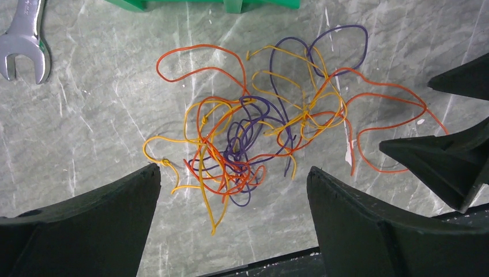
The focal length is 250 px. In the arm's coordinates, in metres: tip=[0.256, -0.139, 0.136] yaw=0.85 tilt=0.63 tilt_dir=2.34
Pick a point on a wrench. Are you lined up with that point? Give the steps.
Wrench: pixel (21, 40)
Where the gripper would land, going straight down: (231, 125)
Error right in the picture ≈ -0.197 m
Error up in the picture ≈ 0.082 m
Picture right, in the arm's axes = (cos(yaw), sin(yaw)) = (cos(0.85), sin(0.85)) = (0.660, 0.751)
Picture up, in the arm's axes = (-sin(yaw), cos(yaw)) = (-0.751, 0.660)
Move = error right × picture right + error up × picture up = -0.197 × (0.660, 0.751) + 0.082 × (-0.751, 0.660) = (-0.192, -0.094) m
Goal = tip + move = (0.256, -0.139) + (-0.192, -0.094) = (0.064, -0.233) m
Distance to move = √((-0.192)² + (-0.094)²) = 0.214 m
Lined up (within 0.02 m)? 0.214 ≥ 0.02, so no
